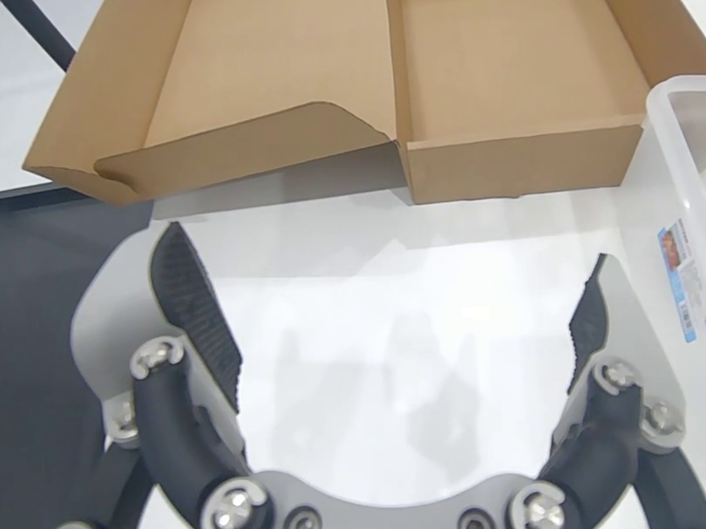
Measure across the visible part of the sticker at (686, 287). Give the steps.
Real size: about 5.0 cm
Opposite edges: (670, 227), (697, 327)
Size in pixels = sqrt((697 - 670)^2 + (327 - 227)^2) = 104 px
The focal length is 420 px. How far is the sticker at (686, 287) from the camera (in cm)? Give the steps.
Distance = focal length * real size / size in pixels = 420 * 5.0 / 104 = 20.2 cm
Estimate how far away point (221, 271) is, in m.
0.29
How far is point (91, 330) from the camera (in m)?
0.09
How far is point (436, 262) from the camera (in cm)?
28.0
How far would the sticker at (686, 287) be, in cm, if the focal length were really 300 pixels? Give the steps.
Distance = focal length * real size / size in pixels = 300 * 5.0 / 104 = 14.4 cm
